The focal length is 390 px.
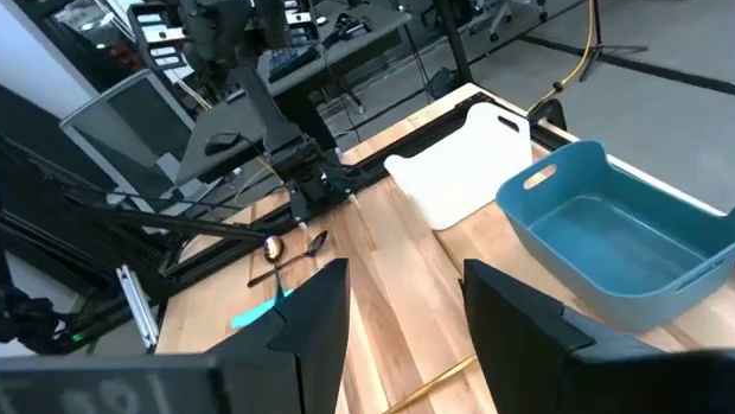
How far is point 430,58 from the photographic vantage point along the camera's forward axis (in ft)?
11.184

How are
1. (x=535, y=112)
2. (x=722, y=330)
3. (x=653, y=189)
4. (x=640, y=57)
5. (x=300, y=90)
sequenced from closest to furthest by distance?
(x=722, y=330) < (x=653, y=189) < (x=535, y=112) < (x=300, y=90) < (x=640, y=57)

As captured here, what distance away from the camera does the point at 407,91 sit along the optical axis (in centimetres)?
312.7

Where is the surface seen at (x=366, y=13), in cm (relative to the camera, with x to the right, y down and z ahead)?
(-0.2, -58.5, 115.8)

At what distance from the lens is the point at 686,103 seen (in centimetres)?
168.3

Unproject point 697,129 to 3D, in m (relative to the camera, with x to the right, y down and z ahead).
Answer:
(1.366, -0.319, 1.548)

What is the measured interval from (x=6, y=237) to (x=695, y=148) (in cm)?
366.7

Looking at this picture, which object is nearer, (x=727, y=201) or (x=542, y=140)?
(x=542, y=140)

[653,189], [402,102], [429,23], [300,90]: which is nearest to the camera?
[653,189]

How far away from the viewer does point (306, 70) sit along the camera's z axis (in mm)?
1026

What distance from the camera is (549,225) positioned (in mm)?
476

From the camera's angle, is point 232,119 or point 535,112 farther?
point 232,119

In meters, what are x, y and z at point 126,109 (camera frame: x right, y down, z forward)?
(-1.132, -0.456, 1.808)

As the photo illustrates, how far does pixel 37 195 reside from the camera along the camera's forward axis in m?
0.602

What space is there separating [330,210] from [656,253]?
51.2cm

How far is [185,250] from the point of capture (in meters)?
0.856

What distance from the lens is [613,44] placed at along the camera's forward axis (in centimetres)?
230.4

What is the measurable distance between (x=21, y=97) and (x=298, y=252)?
324.4 centimetres

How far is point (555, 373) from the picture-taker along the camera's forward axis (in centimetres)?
6.1

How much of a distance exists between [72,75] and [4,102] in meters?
0.580

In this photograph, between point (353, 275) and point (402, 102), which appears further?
point (402, 102)

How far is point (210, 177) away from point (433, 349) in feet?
2.852

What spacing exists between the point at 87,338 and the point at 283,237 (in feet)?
1.490
